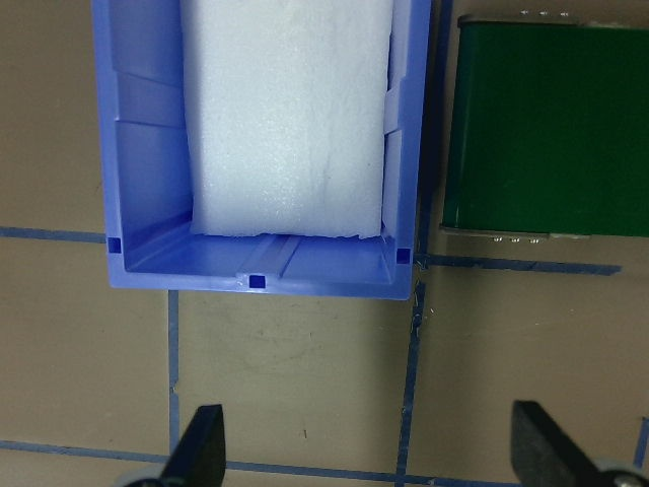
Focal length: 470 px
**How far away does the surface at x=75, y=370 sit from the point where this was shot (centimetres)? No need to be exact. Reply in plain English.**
In camera coordinates, the surface at x=75, y=370 has a depth of 48 centimetres.

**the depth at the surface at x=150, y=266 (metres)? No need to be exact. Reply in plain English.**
Measured from the camera, the surface at x=150, y=266 is 0.33 metres away.

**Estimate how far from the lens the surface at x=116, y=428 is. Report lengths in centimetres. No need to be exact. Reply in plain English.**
Measured from the camera, the surface at x=116, y=428 is 49 centimetres away.

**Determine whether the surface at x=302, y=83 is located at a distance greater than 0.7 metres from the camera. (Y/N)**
N.

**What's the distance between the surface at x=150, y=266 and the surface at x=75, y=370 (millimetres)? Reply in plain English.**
Measured in 3D, the distance from the surface at x=150, y=266 to the surface at x=75, y=370 is 237 millimetres.

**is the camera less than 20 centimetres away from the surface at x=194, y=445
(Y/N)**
Y.

